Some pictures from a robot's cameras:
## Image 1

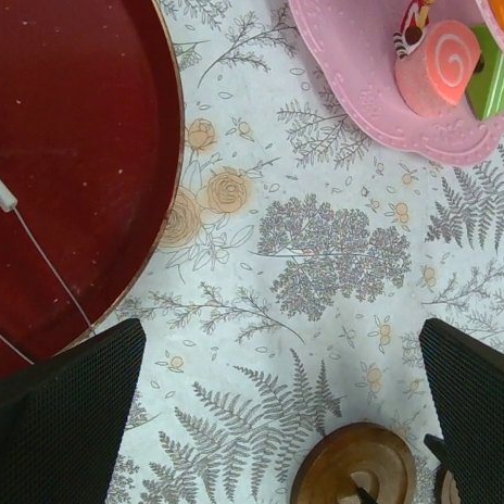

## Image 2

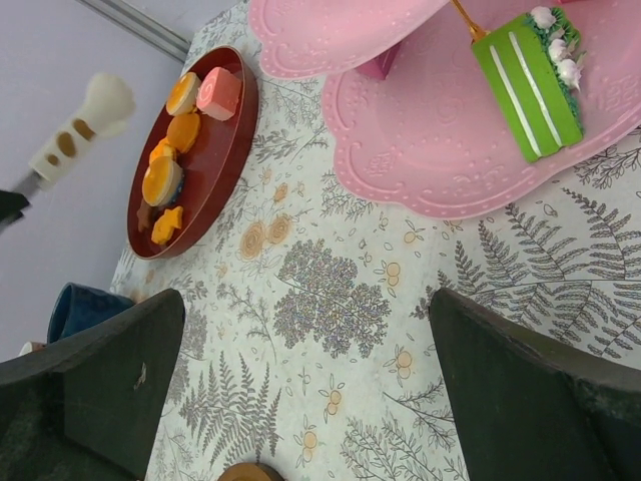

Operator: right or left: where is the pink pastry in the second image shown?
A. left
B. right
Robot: A
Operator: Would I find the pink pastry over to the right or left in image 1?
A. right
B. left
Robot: A
